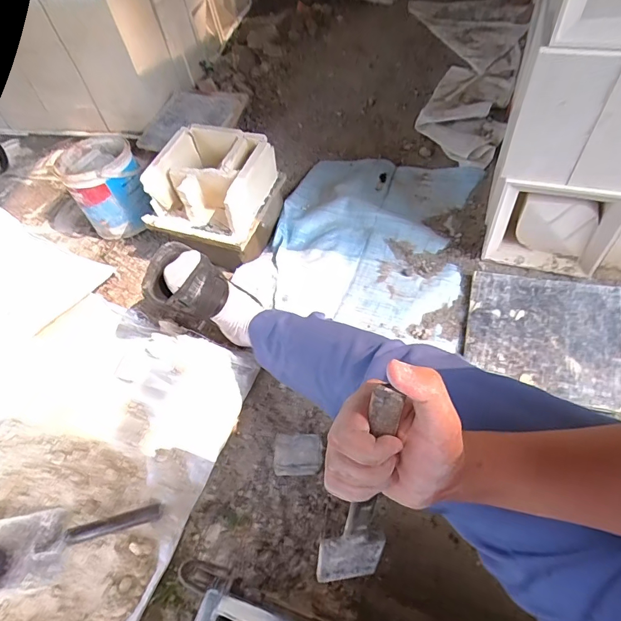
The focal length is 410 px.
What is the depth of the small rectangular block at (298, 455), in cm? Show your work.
Endpoints: (273, 454), (323, 454)
Real span ≈ 8.4 cm
Span in pixels = 323 − 273 = 50 px
Distance = focal length × real span / span in pixels = 410 × 8.4 / 50 = 68.9 cm
